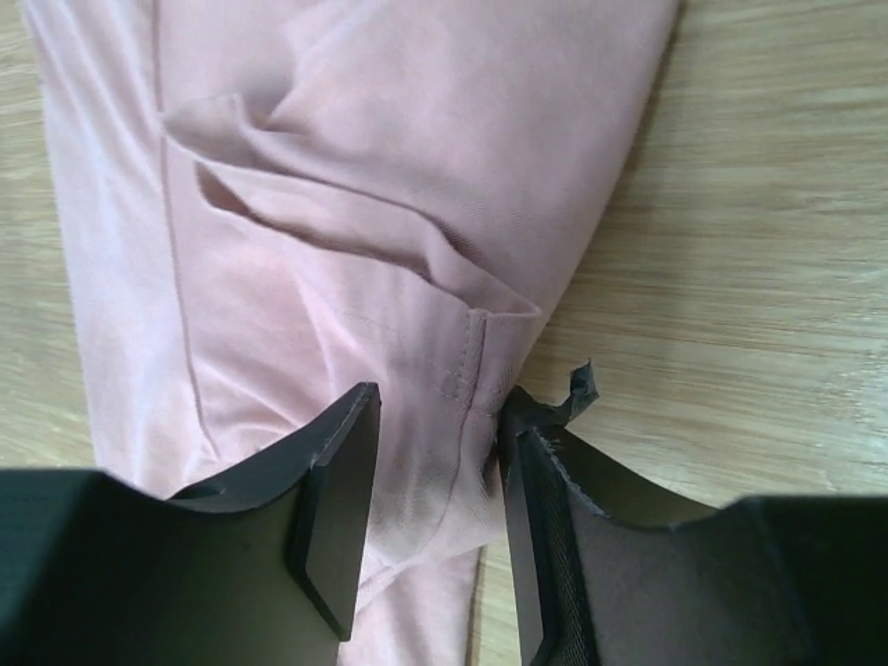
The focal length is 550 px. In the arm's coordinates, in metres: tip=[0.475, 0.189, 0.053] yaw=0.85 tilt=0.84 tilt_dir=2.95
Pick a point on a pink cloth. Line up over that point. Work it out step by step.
Pink cloth: pixel (319, 197)
Spot straight below the gripper: (437, 397)
Gap right in the picture: about -0.049 m
Gap up in the picture: about 0.056 m
Picture right, in the arm's axes = (cos(yaw), sin(yaw)) = (cos(0.85), sin(0.85)) = (0.660, 0.751)
Picture up, in the arm's axes = (-sin(yaw), cos(yaw)) = (-0.751, 0.660)
Move = gap right * picture right + gap up * picture up = -0.049 * (0.660, 0.751) + 0.056 * (-0.751, 0.660) = (-0.074, 0.000) m
New position = tip + move = (0.475, 0.189) + (-0.074, 0.000) = (0.401, 0.189) m
Length of the move = sqrt((-0.074)^2 + 0.000^2) = 0.074 m
Lined up before moving (within 0.02 m)? 0.074 >= 0.02, so no
